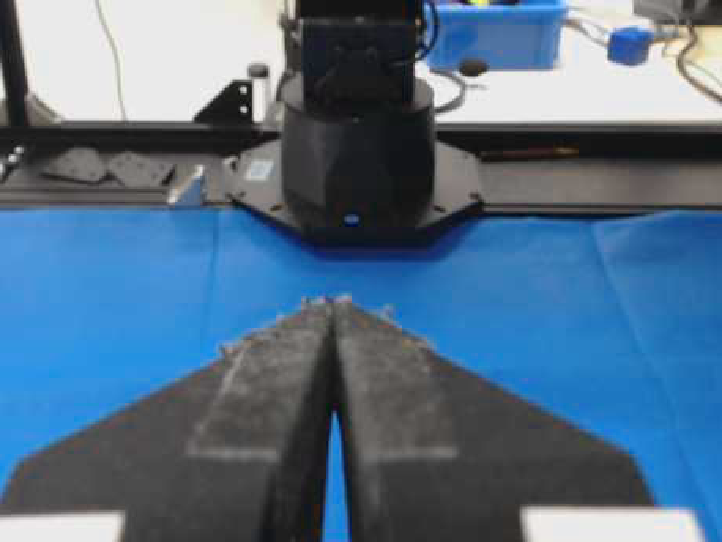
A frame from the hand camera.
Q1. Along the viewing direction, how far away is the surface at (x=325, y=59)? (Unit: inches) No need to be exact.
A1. About 29 in

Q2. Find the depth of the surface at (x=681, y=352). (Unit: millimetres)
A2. About 670 mm

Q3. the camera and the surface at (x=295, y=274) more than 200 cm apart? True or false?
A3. False

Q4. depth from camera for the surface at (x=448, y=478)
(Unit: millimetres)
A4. About 85 mm

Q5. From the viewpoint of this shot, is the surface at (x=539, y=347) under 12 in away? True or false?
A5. False

